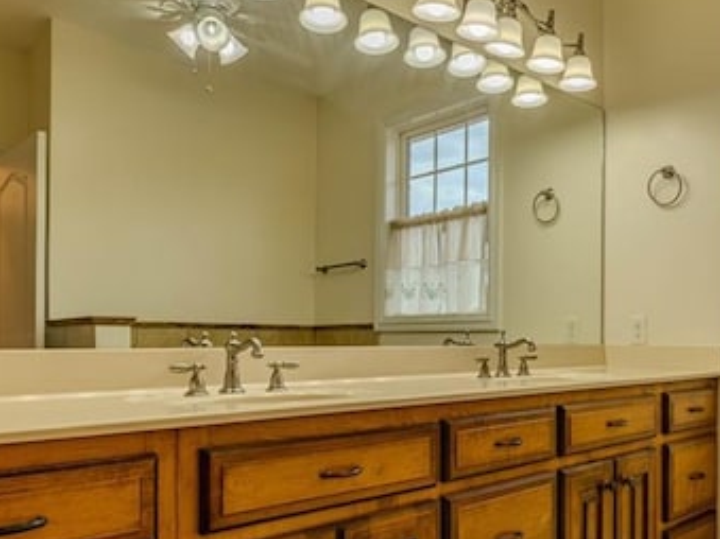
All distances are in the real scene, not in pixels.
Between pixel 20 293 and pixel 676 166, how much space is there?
7.44 ft

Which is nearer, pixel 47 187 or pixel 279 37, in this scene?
pixel 47 187

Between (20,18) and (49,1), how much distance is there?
8 centimetres

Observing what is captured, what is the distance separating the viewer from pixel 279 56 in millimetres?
2041

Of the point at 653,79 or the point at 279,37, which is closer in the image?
the point at 279,37

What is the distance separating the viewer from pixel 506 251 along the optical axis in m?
2.58

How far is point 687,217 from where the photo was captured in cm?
253

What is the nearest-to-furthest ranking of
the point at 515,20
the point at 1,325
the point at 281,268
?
the point at 1,325, the point at 281,268, the point at 515,20

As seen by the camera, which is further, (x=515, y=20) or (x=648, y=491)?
(x=515, y=20)

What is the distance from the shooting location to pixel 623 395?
6.36 ft

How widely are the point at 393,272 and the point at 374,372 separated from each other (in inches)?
13.3

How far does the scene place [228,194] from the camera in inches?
75.9

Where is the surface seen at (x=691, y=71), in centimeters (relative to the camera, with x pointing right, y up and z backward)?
(131, 79, -259)

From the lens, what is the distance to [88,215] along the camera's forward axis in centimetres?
171

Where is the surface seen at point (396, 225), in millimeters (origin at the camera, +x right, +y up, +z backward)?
(129, 139, -2262)

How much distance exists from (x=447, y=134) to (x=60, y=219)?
4.24 ft

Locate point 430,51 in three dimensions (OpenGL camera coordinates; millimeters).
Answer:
(251, 731, -2370)

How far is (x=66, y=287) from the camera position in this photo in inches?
65.2

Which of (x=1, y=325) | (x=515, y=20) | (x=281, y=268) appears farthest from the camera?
(x=515, y=20)

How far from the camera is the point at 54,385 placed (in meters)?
1.58

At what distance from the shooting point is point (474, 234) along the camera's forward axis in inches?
98.4

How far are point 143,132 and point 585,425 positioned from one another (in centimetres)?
138

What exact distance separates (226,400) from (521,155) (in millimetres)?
1665
